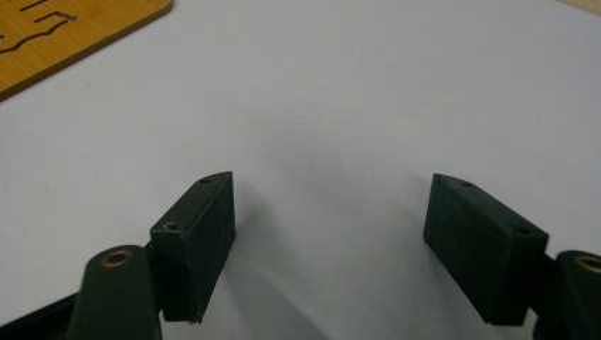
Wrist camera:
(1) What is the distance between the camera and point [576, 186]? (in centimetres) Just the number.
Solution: 11.4
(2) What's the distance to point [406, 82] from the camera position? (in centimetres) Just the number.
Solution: 14.2
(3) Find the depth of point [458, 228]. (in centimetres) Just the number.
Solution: 7.5
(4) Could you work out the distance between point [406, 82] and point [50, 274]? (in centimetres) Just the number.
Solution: 15.4
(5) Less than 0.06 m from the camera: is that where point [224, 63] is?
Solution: No
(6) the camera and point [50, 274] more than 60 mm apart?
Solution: Yes
